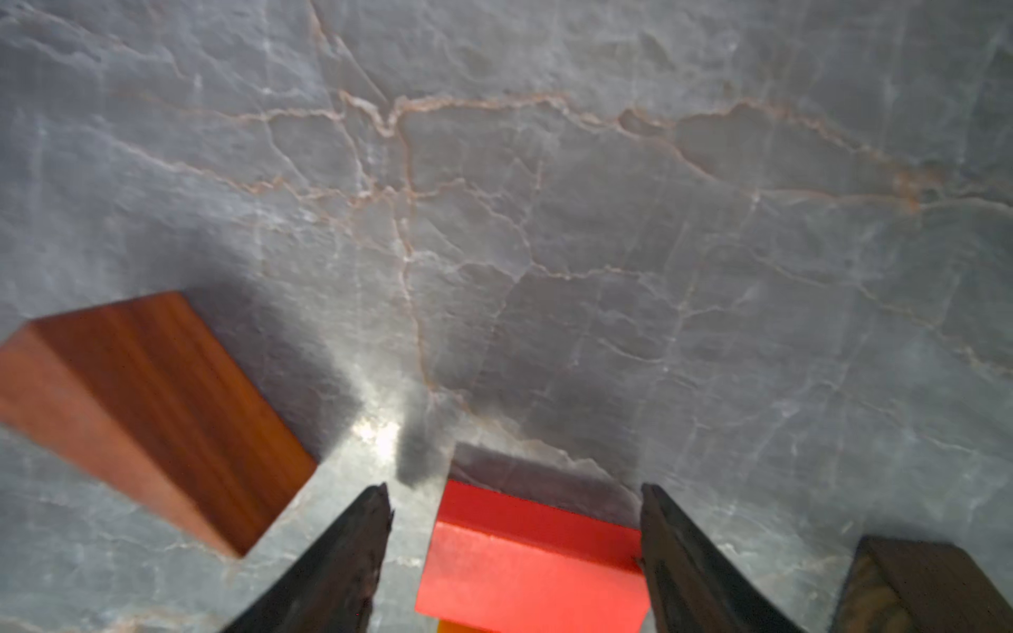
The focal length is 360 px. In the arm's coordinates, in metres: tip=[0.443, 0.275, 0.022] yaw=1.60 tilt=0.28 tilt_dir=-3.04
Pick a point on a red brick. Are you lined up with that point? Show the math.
Red brick: pixel (531, 571)
Spot straight below the gripper: (508, 513)
Gap right in the picture ≈ 0.007 m
Gap up in the picture ≈ -0.011 m
Picture right, in the arm's axes = (cos(yaw), sin(yaw)) = (cos(1.60), sin(1.60)) = (-0.029, 1.000)
Picture up, in the arm's axes = (-sin(yaw), cos(yaw)) = (-1.000, -0.029)
Move = gap right × picture right + gap up × picture up = 0.007 × (-0.029, 1.000) + (-0.011) × (-1.000, -0.029) = (0.011, 0.007) m
Goal = tip + move = (0.443, 0.275) + (0.011, 0.007) = (0.454, 0.282) m
Length of the move = √(0.011² + 0.007²) = 0.013 m
Lined up (within 0.02 m)? 0.013 < 0.02, so yes
